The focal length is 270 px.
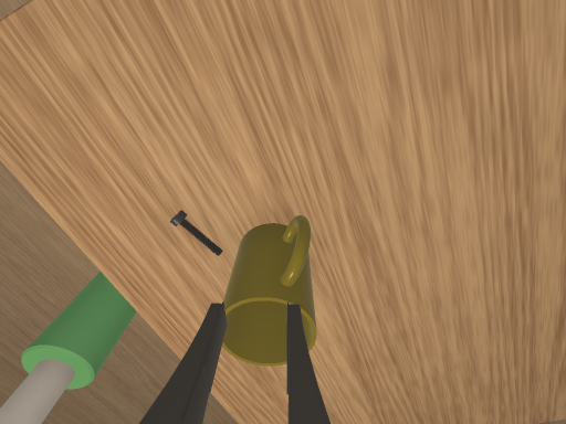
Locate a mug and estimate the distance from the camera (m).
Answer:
(265,281), 0.190 m

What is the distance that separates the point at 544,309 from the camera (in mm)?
305

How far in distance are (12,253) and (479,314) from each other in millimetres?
1540

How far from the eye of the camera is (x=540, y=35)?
0.614ft

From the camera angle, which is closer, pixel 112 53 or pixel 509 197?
pixel 112 53

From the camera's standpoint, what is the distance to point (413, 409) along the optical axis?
0.404 metres

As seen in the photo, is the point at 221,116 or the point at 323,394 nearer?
the point at 221,116

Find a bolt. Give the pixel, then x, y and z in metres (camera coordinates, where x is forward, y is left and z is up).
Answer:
(195, 232), at (0.256, 0.083, -0.019)

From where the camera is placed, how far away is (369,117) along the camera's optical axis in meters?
0.215

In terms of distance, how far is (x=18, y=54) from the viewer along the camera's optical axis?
20.0cm

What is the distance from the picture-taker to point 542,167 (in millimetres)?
230

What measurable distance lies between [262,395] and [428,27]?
1.540ft

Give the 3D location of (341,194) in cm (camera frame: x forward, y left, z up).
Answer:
(24.6, -5.3, 1.6)

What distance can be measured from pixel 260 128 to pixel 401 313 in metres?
0.259

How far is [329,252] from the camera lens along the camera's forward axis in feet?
0.905

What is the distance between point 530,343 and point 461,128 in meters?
0.302

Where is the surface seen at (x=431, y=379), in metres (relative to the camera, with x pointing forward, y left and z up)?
(0.370, -0.203, -0.229)

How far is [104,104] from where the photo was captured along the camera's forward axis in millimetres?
215
